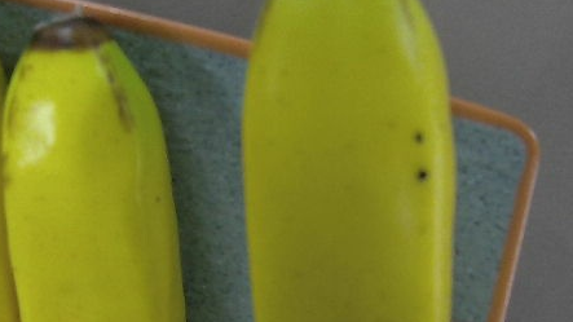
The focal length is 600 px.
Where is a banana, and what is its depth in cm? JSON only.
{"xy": [89, 203], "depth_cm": 13.1}
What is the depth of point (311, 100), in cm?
10.3
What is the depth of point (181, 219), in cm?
16.7
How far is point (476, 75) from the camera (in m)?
0.208
